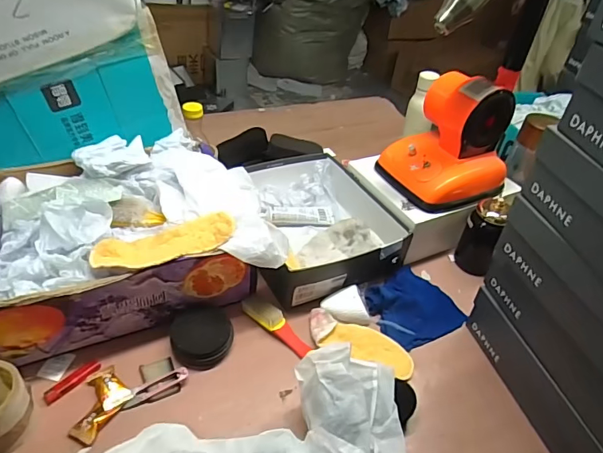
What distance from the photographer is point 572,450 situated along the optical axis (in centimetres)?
58.5

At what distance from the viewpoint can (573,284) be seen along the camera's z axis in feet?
1.67

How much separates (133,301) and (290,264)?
0.29 m

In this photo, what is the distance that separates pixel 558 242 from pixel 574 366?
15.7cm

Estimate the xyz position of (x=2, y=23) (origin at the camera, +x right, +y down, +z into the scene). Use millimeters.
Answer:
(-414, -281, 618)

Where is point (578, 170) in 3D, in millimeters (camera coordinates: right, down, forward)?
(298, -60, 483)

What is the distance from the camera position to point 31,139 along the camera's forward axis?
754 mm

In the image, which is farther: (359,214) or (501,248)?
(359,214)

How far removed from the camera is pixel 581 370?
1.748 ft

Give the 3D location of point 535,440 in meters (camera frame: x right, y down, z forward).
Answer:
(0.330, 0.300, 0.630)

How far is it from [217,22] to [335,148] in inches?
74.24

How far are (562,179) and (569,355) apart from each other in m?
0.22

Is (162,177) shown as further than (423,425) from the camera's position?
Yes

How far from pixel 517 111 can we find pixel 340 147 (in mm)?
481

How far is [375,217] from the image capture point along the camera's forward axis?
0.92 meters

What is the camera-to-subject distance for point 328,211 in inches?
37.73

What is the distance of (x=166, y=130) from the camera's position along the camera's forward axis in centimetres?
84.3

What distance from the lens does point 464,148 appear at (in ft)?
2.73

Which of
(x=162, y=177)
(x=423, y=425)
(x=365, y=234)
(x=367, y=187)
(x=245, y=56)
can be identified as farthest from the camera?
(x=245, y=56)

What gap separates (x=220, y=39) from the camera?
2631mm

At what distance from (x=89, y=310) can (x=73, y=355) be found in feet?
0.31

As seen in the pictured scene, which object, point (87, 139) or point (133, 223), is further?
point (87, 139)

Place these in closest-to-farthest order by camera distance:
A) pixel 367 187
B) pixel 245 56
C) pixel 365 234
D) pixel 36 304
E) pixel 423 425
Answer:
pixel 36 304, pixel 423 425, pixel 365 234, pixel 367 187, pixel 245 56
